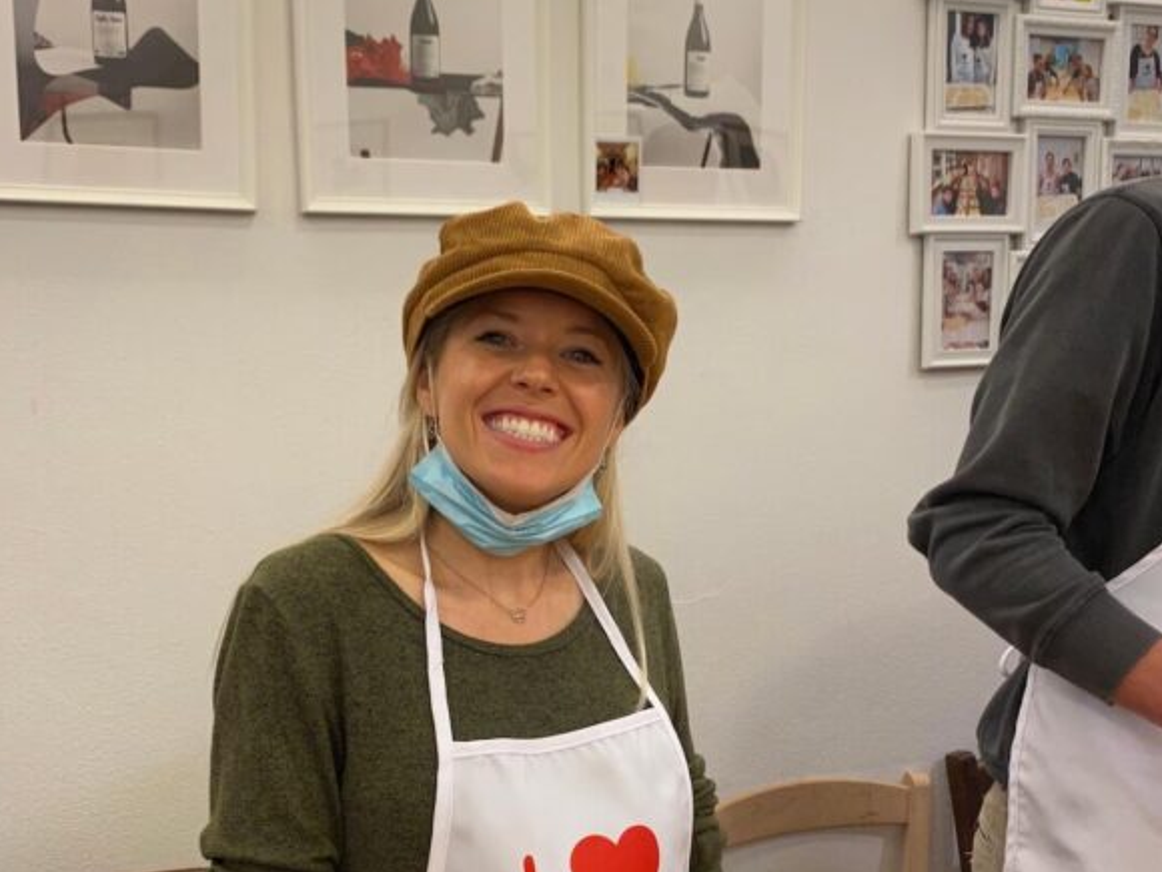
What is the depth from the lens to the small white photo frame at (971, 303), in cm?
248.2
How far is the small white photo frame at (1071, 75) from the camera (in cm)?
246.5
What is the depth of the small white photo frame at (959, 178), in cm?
243.6
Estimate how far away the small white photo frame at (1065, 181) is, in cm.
250.8
